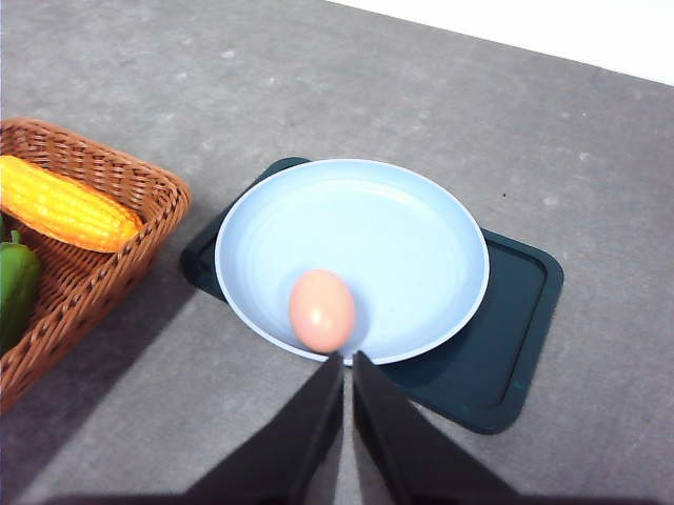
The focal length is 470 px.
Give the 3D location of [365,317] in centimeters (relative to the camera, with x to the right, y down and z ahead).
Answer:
(1.4, 4.7, 34.0)

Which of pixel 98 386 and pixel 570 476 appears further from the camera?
pixel 98 386

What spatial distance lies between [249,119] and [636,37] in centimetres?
46.7

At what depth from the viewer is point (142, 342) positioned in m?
0.328

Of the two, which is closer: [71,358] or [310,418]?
[310,418]

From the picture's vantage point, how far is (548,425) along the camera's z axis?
30.2cm

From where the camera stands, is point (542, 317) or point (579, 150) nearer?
point (542, 317)

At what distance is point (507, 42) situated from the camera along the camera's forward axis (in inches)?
25.06

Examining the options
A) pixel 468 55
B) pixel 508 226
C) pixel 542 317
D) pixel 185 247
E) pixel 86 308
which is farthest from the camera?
pixel 468 55

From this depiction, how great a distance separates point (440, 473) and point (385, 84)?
1.777 ft

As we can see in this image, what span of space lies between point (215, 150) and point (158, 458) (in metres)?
0.290

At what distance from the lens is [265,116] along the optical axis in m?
0.509

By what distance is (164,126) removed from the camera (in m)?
0.490

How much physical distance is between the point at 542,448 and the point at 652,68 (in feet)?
1.689

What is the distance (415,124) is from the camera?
1.668ft

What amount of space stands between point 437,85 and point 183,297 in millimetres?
385

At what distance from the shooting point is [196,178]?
44.1 cm

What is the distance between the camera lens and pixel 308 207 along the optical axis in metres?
0.402

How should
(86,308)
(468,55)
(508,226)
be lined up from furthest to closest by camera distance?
(468,55) → (508,226) → (86,308)

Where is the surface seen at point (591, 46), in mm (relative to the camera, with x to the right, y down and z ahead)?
(305, -255, 596)

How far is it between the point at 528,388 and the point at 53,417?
0.985ft

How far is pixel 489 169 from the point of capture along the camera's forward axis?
46.5 centimetres

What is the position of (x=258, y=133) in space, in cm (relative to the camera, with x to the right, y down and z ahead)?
(-9.0, -12.2, 49.0)
